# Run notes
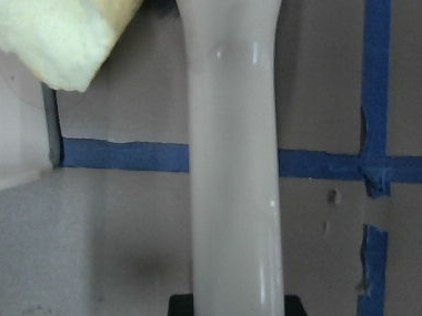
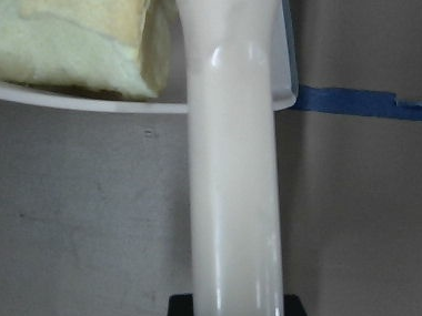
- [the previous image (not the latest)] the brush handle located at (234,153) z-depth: 13.7 centimeters
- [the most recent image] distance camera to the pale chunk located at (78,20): 16.1 centimeters
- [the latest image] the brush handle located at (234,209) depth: 13.7 centimeters
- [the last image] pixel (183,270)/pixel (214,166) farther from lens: pixel (183,270)
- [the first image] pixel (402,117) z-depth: 19.0 centimeters
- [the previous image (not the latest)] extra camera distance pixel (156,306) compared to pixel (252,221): 4.5 centimeters
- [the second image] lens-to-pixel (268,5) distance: 14.1 centimeters
